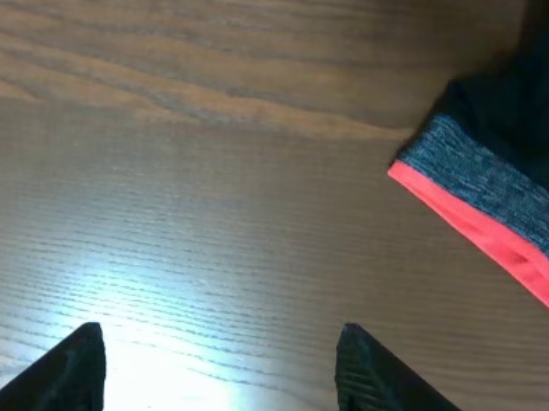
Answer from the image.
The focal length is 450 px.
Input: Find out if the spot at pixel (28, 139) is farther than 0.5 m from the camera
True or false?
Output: false
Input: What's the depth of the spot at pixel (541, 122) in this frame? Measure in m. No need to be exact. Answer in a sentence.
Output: It's about 0.27 m away.
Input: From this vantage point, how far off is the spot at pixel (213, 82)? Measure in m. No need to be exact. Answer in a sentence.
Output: It's roughly 0.28 m from the lens.
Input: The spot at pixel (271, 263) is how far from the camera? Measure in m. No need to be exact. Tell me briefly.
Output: Maybe 0.30 m.
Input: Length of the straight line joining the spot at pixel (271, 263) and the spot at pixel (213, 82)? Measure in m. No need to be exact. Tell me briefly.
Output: Looks like 0.12 m.
